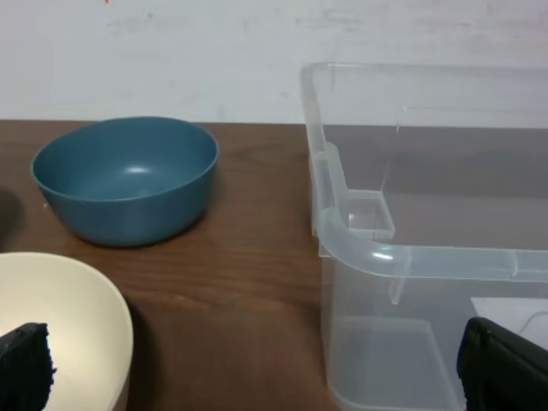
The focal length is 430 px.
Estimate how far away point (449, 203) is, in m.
0.43
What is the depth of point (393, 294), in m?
0.18
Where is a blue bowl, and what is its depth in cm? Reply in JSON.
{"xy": [121, 171], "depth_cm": 46.8}
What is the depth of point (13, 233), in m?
0.39
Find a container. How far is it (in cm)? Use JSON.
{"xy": [488, 171], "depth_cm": 42.2}
